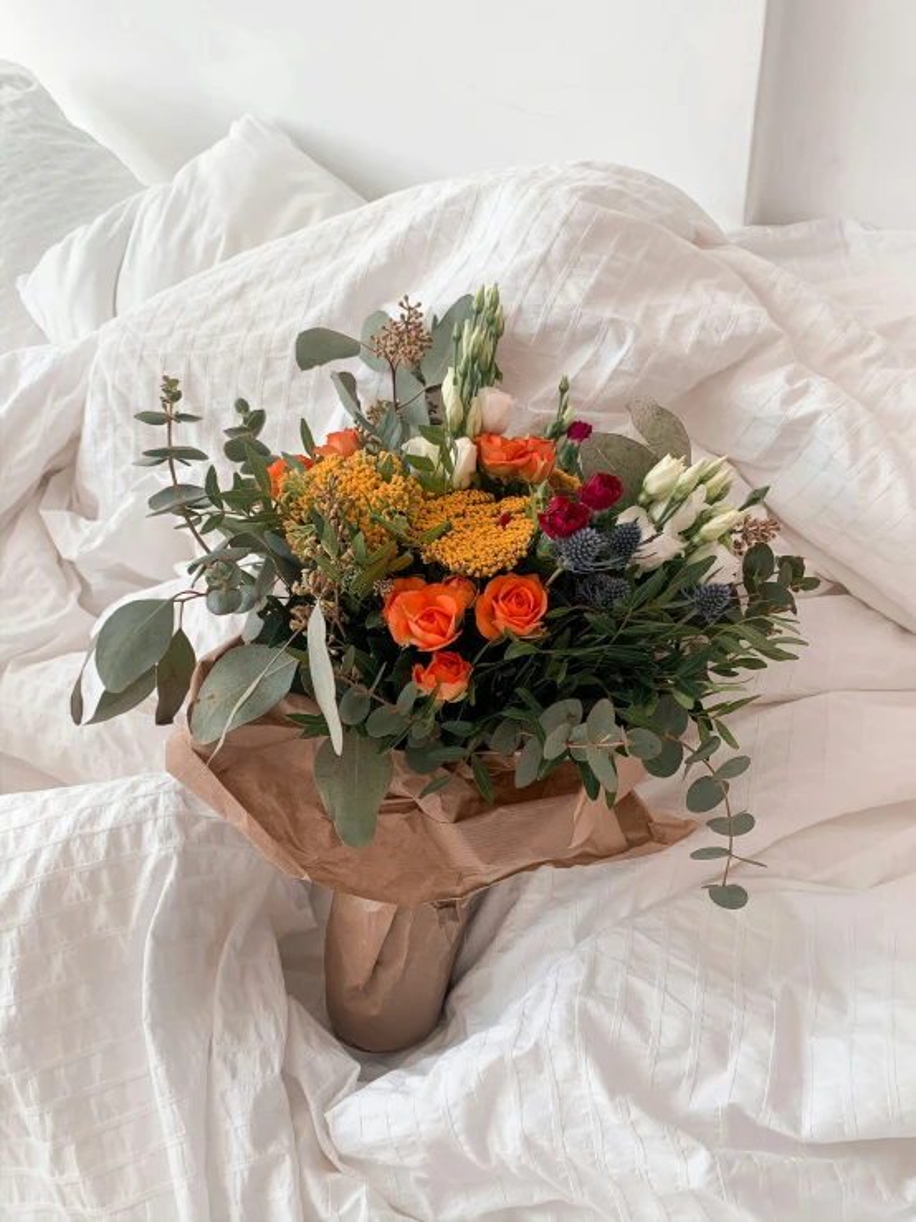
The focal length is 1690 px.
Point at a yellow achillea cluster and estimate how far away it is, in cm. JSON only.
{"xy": [349, 496], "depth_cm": 96.2}
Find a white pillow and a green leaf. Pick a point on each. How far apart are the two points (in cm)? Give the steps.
White pillow: pixel (182, 229), depth: about 171.3 cm
Green leaf: pixel (323, 675), depth: about 93.2 cm
Gap in the image plane: about 46.9 cm
Depth gap = 171.3 - 93.2 = 78.1 cm
Distance = sqrt(gap in the image plane^2 + depth gap^2) = sqrt(46.9^2 + 78.1^2) = 91.1 cm
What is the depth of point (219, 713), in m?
1.00
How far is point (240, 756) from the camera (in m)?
1.10
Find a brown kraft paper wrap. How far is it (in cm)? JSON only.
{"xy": [404, 857], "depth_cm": 111.0}
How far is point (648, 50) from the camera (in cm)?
151.0
